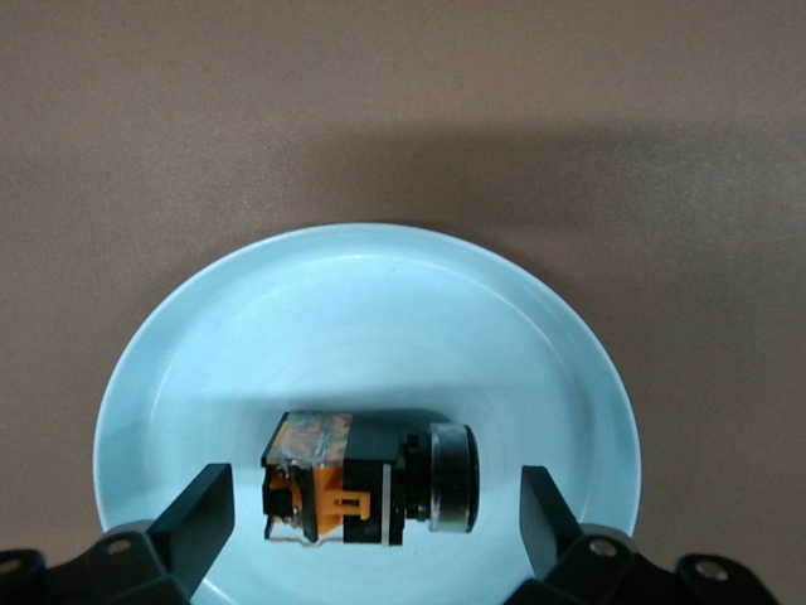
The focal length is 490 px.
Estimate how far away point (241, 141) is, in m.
0.159
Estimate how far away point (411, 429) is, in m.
0.178
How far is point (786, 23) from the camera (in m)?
0.150
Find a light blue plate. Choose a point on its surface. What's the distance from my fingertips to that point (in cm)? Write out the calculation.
Where the fingertips would meet: pixel (376, 492), depth: about 16.4 cm
Light blue plate: pixel (350, 318), depth: about 16.7 cm
Forward = object depth - fingertip depth = 16.7 - 16.4 = 0.3 cm
Right of the fingertips: about -0.9 cm
Down from the fingertips: about -5.9 cm
Straight-line distance = sqrt(forward^2 + right^2 + down^2) = sqrt(0.3^2 + (-0.9)^2 + (-5.9)^2) = 6.0 cm
